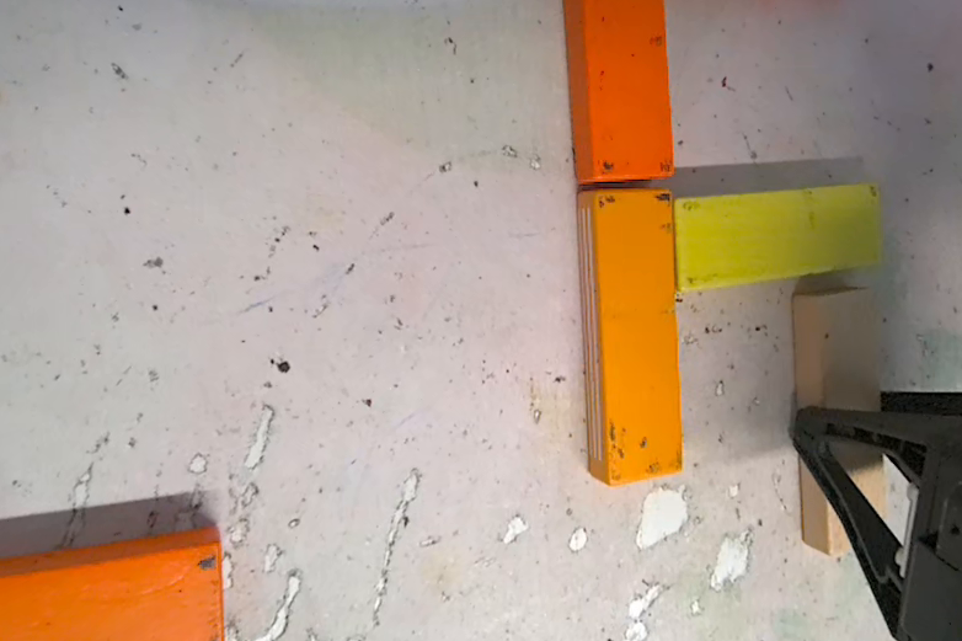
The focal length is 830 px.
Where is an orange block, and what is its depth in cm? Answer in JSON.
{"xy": [610, 25], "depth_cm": 25.1}
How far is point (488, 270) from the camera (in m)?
0.252
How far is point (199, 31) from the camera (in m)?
0.214
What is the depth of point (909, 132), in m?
0.326
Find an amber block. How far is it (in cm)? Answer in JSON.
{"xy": [634, 372], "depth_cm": 26.0}
